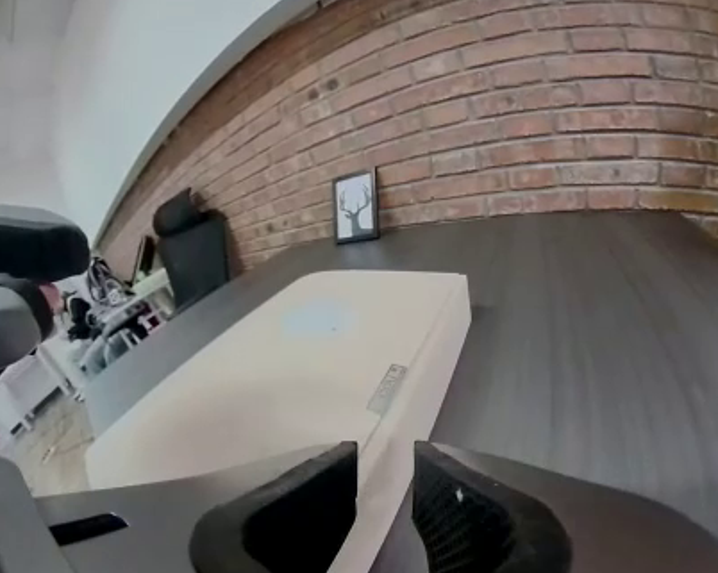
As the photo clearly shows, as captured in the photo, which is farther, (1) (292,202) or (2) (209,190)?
(2) (209,190)

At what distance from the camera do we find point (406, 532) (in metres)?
0.114

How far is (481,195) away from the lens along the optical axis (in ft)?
2.015

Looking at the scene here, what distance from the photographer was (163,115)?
0.871 metres

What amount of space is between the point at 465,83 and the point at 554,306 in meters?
0.550

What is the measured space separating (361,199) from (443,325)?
0.631 metres

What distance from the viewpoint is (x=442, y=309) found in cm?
19.5

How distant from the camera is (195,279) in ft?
4.040

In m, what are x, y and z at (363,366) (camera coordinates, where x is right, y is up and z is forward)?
(0.002, -0.047, 0.153)

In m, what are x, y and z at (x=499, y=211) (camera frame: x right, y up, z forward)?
(0.340, 0.190, 0.606)

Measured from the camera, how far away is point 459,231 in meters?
0.587

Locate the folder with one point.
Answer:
[297,361]

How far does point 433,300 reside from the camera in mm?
209

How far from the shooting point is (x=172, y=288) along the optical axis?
1.312 metres

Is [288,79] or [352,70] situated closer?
[352,70]

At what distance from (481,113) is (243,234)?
101.1 cm

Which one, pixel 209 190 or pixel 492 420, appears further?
pixel 209 190

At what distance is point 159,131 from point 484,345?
1439mm
